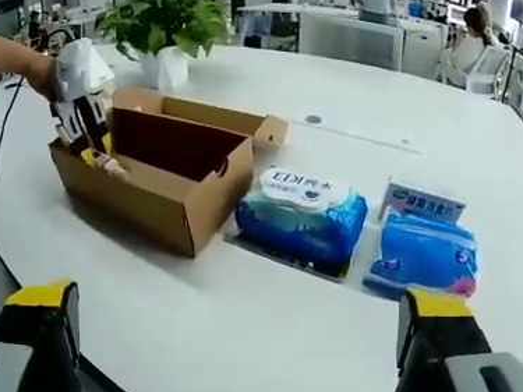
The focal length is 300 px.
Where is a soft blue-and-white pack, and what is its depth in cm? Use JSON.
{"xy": [304, 218], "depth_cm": 31.1}
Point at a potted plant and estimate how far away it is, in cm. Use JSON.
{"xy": [162, 27], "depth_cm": 70.9}
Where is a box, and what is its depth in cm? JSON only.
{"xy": [184, 152], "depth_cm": 46.3}
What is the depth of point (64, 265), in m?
0.313
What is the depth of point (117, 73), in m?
1.035
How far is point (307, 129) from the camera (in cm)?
60.3
